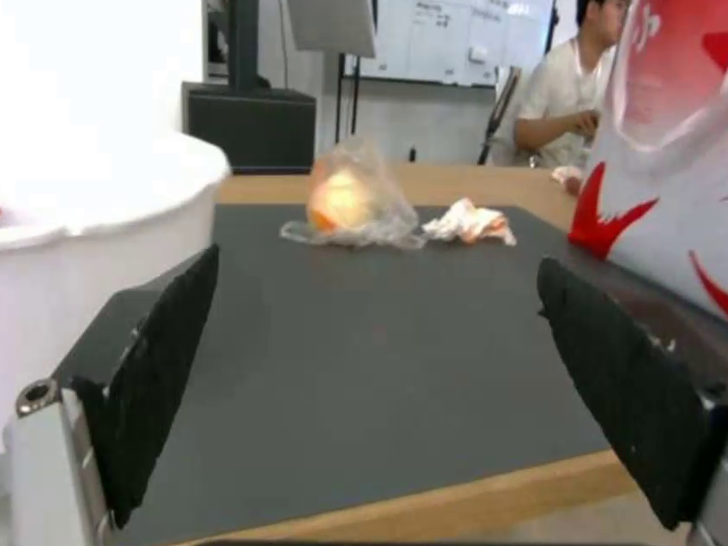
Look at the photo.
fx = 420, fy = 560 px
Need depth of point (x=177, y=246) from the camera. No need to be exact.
Depth: 0.21 m.
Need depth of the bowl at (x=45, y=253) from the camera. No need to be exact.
Depth: 0.16 m.
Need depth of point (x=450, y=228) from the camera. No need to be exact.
Depth: 0.50 m.
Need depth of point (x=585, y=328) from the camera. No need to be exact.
Depth: 0.11 m.
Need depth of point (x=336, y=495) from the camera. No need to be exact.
Depth: 0.20 m.
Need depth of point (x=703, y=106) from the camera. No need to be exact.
Depth: 0.34 m.
